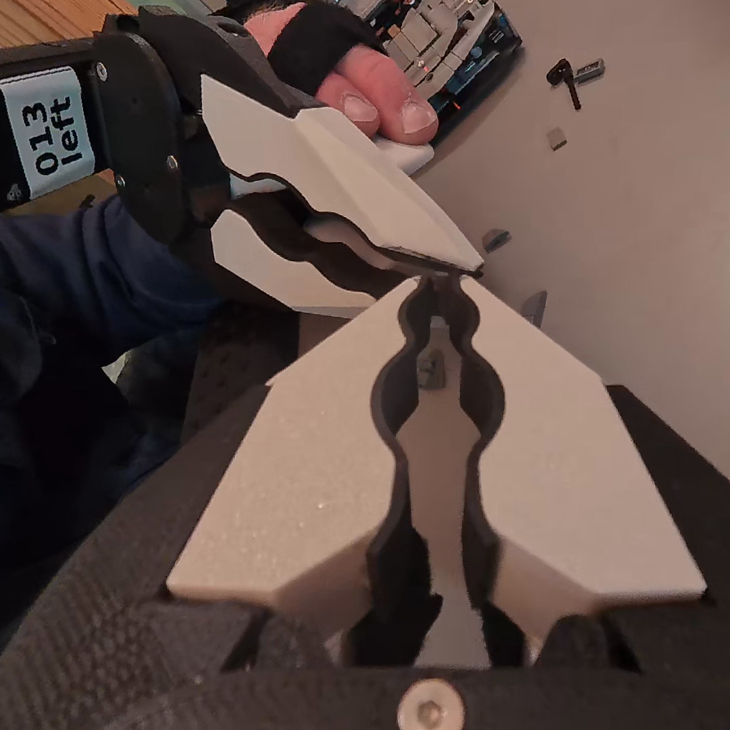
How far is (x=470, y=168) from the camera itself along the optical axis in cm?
32.9

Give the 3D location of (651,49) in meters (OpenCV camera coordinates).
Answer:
(0.148, -0.163, 0.260)

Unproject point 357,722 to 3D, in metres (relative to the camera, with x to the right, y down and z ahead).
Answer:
(0.000, 0.031, 0.051)

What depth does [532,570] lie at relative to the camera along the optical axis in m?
0.067

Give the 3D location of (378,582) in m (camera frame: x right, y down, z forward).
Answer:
(0.002, 0.029, 0.076)

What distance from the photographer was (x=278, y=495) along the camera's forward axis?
0.078 m

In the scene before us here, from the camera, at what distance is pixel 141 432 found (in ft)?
1.508

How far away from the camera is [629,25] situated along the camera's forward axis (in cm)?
27.9

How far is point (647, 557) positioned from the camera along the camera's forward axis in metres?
0.065

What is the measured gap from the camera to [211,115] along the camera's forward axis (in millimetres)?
176

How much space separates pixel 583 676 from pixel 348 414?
50 mm

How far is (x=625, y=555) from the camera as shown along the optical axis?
6.5cm

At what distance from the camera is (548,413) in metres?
0.086

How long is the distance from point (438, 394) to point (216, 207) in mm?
129
